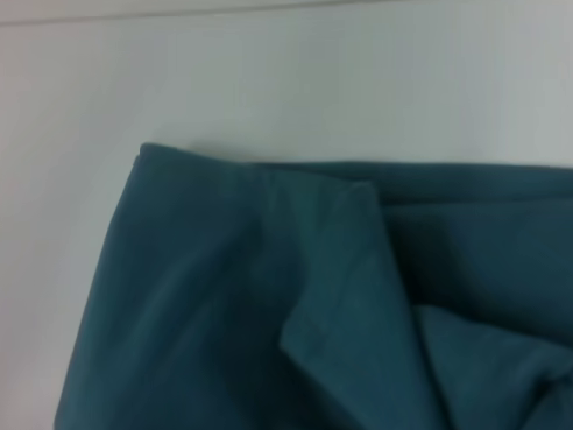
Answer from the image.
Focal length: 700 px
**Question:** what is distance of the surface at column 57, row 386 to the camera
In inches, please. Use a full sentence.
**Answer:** The distance from the camera to the surface at column 57, row 386 comes out to 15.0 inches.

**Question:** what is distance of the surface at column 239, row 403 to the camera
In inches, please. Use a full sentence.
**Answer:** The distance from the camera to the surface at column 239, row 403 comes out to 10.8 inches.

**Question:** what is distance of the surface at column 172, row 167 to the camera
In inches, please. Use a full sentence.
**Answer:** The distance from the camera to the surface at column 172, row 167 comes out to 14.1 inches.

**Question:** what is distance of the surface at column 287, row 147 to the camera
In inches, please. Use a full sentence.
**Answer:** The distance from the camera to the surface at column 287, row 147 comes out to 14.6 inches.

